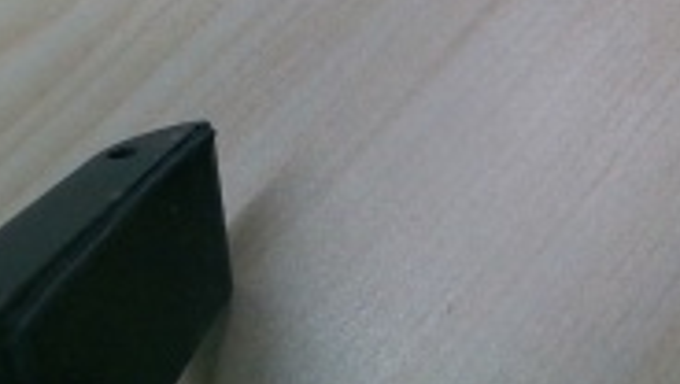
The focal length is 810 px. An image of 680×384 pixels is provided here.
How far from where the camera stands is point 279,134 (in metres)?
0.11

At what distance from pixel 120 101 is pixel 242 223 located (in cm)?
2.6

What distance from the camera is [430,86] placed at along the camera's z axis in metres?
0.11

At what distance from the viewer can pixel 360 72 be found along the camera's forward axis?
0.11 m

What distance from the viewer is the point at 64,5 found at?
0.418 ft

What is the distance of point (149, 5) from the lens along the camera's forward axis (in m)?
0.12

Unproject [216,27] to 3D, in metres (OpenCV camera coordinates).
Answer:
(-0.018, -0.024, 0.122)

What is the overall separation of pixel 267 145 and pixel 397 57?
0.02m

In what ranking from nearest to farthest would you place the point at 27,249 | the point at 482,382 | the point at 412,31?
the point at 27,249
the point at 482,382
the point at 412,31

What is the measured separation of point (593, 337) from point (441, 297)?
0.062 ft

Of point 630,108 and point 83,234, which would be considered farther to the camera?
point 630,108

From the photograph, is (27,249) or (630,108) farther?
(630,108)

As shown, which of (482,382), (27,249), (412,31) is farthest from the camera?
(412,31)

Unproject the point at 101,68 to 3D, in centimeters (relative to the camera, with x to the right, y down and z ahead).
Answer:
(-3.3, -1.8, 12.2)

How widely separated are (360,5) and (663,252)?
56 mm

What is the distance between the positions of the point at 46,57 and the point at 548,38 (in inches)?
2.85

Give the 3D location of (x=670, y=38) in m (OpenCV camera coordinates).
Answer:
(0.047, -0.022, 0.107)

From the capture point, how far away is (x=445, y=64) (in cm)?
11.3

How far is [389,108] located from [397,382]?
1.43 inches

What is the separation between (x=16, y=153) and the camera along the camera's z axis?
0.390 ft

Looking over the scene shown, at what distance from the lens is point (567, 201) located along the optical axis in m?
0.10

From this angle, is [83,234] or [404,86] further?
[404,86]

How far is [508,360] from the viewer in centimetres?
9.6
